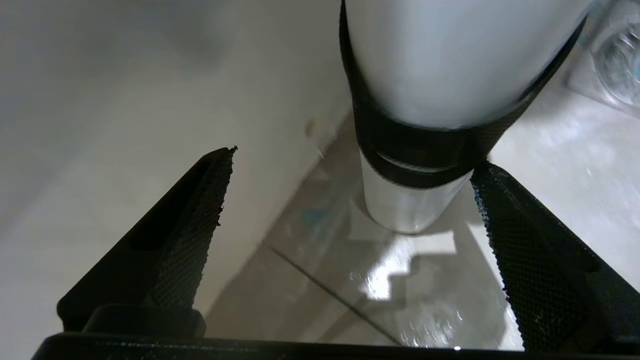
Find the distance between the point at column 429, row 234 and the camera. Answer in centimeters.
19.9 centimetres
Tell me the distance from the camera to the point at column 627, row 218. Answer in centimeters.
17.8 centimetres
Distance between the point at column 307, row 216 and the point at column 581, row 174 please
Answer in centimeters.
16.9 centimetres
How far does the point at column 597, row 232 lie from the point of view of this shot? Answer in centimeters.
17.9 centimetres
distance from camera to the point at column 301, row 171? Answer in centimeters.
22.7 centimetres
